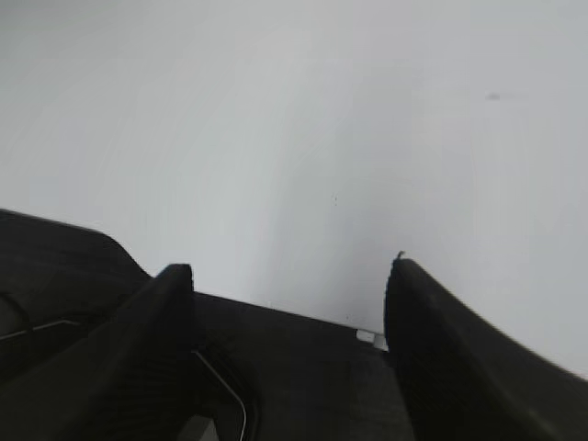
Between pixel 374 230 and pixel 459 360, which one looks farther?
pixel 374 230

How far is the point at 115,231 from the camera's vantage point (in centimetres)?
31.0

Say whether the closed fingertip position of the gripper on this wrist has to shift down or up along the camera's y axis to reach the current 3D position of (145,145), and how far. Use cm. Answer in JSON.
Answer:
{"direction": "up", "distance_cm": 6.8}

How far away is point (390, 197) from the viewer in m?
0.32

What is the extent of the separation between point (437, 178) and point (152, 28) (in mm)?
245

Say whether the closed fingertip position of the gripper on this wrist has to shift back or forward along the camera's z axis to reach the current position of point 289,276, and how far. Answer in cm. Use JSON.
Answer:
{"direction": "forward", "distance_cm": 18.4}

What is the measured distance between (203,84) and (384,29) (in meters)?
0.15

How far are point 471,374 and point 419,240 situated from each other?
249 millimetres

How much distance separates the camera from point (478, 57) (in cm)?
35.1

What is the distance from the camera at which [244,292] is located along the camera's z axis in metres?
0.30

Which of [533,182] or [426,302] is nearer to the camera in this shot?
[426,302]

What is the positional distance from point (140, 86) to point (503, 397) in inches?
13.04

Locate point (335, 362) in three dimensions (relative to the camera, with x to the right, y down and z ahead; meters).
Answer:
(0.077, 0.307, 0.876)

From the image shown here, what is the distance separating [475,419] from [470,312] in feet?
0.08

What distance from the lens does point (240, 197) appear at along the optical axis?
12.54 inches

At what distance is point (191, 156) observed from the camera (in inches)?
12.82

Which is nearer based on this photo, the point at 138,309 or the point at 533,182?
the point at 138,309

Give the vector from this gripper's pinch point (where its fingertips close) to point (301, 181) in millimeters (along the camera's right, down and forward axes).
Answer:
(5, -42, 202)

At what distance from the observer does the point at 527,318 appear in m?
0.30

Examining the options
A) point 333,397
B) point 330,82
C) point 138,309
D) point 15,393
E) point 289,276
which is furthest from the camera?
point 333,397

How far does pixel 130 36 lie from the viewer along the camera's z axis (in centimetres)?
34.9

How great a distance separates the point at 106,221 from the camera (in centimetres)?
31.2

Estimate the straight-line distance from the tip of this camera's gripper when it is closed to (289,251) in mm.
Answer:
189

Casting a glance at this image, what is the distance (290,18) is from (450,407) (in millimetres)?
330

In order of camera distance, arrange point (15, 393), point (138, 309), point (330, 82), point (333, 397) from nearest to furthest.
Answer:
point (15, 393) < point (138, 309) < point (330, 82) < point (333, 397)

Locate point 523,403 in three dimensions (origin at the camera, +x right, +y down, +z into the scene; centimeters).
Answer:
(3.1, 2.7, 6.2)

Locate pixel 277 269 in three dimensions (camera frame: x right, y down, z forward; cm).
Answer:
(-1.2, 4.5, 30.6)
